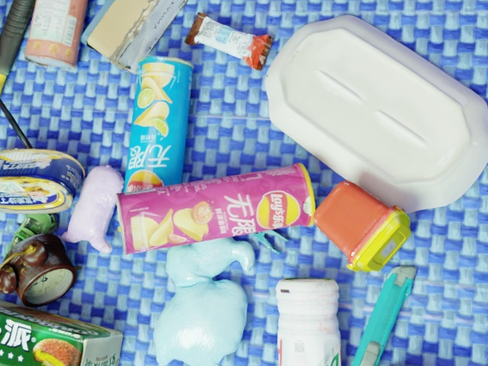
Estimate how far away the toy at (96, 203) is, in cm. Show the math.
Edges: (110, 166), (87, 241)
Real size across the view ~ 9.8 cm
Size in the image = sqrt((110 - 87)**2 + (241 - 166)**2) = 78 px
Focal length ~ 790 px
Depth = focal length * real size / size in the image = 790 * 9.8 / 78 = 99.3 cm
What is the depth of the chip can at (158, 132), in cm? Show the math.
Edges: (164, 56), (152, 189)
Real size across the view ~ 15.9 cm
Size in the image = sqrt((164 - 152)**2 + (189 - 56)**2) = 134 px
Depth = focal length * real size / size in the image = 790 * 15.9 / 134 = 93.7 cm
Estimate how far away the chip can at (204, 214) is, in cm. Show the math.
Edges: (121, 222), (313, 192)
Real size across the view ~ 21.5 cm
Size in the image = sqrt((313 - 121)**2 + (222 - 192)**2) = 194 px
Depth = focal length * real size / size in the image = 790 * 21.5 / 194 = 87.6 cm
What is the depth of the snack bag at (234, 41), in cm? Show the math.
Edges: (192, 26), (268, 54)
Real size across the view ~ 9.8 cm
Size in the image = sqrt((268 - 192)**2 + (54 - 26)**2) = 81 px
Depth = focal length * real size / size in the image = 790 * 9.8 / 81 = 95.6 cm
